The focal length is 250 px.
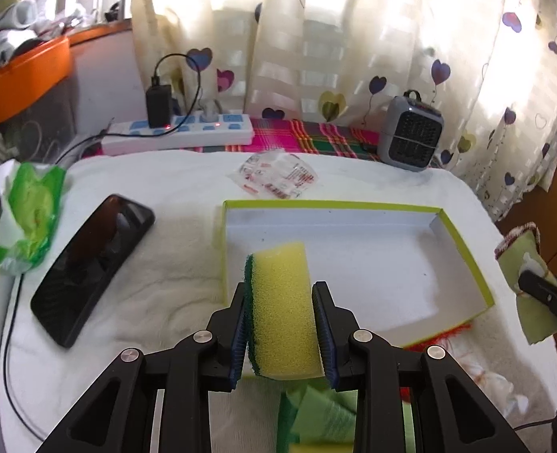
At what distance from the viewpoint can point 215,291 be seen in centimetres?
19.7

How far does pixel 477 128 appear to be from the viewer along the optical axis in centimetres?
49.2

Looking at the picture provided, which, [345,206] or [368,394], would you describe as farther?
[345,206]

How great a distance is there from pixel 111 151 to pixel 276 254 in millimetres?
366

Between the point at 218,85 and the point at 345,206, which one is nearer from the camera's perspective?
the point at 345,206

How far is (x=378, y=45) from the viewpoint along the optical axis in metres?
0.340

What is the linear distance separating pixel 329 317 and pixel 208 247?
0.165m

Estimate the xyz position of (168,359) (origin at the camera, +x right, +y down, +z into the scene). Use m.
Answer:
(-0.037, 0.044, 0.067)

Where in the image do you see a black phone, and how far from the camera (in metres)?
(90,266), 0.172 metres

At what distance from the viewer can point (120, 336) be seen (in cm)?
15.3

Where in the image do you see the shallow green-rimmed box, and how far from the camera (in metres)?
(333, 205), 0.246 metres

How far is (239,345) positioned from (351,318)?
0.041 meters

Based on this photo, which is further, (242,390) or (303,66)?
(303,66)

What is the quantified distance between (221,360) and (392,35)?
20.80 inches

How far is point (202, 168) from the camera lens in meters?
0.302

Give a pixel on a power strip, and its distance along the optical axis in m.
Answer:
(178, 132), 0.341 m

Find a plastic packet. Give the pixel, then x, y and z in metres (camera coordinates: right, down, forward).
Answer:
(277, 176), at (-0.001, -0.062, 0.299)

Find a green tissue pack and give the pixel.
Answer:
[29,217]

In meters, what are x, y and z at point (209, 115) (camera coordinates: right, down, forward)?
(-0.114, -0.184, 0.368)

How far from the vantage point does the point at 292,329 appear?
0.268 feet

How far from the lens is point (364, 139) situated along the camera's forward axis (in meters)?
0.481

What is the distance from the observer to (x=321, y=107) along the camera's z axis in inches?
17.90
